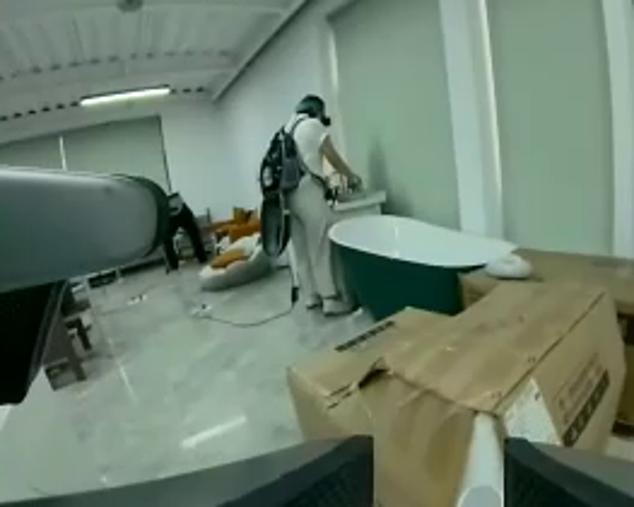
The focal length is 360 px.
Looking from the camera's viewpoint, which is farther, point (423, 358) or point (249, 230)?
point (249, 230)

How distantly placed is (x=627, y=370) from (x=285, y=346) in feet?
6.291

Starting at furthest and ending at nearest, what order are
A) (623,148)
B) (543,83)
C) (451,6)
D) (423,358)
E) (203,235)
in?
(203,235) → (451,6) → (543,83) → (623,148) → (423,358)

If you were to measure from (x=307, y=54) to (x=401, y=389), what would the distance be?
3.571 metres

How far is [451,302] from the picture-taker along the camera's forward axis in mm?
1558

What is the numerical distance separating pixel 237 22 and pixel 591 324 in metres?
4.523

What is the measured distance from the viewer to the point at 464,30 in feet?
5.861

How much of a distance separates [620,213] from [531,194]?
579 mm

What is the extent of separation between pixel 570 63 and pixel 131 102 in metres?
6.167

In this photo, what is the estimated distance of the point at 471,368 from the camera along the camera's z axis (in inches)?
21.60

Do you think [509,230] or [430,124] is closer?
[509,230]

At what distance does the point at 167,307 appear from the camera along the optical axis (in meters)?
3.689

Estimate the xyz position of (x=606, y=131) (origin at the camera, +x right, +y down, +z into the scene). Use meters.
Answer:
(1.301, -0.604, 1.300)

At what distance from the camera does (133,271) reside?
6012 mm

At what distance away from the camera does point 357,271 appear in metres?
2.129

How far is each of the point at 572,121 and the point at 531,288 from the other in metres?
1.220

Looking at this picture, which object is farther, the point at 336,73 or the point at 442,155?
the point at 336,73

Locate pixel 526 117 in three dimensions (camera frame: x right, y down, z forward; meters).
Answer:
(1.091, -0.768, 1.690)

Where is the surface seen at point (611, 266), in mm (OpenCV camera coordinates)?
(1104, 45, 1089)

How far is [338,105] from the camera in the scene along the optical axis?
10.857ft

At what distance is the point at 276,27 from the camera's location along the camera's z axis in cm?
361.9

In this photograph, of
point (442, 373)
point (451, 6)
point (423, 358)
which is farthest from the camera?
point (451, 6)

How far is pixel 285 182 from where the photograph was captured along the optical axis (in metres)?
2.378
